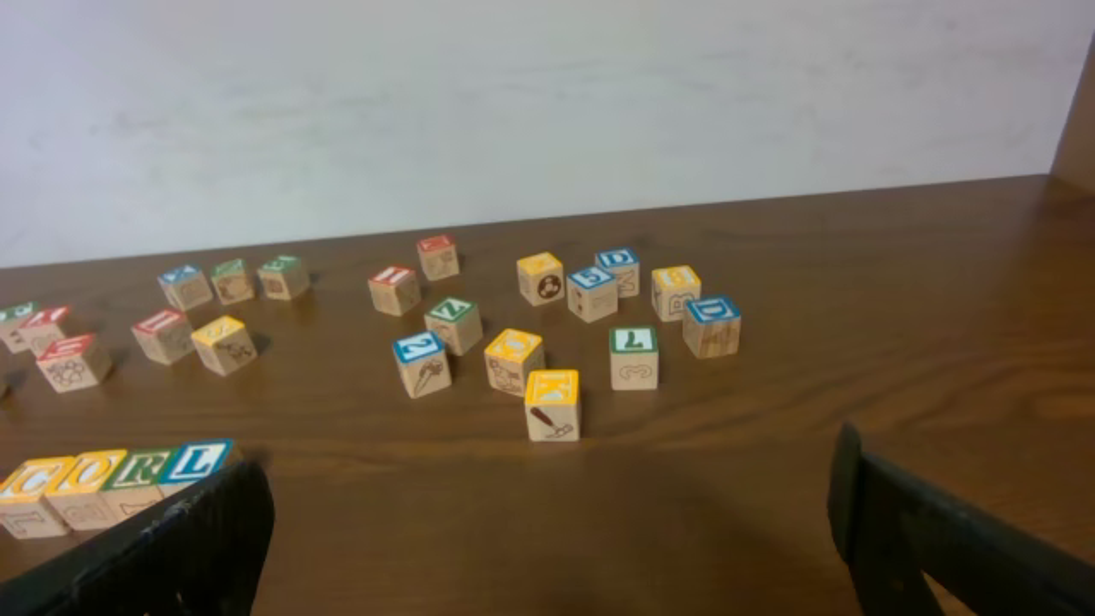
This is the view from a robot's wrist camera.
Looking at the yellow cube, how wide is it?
3.1 centimetres
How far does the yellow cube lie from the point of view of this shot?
31.7 centimetres
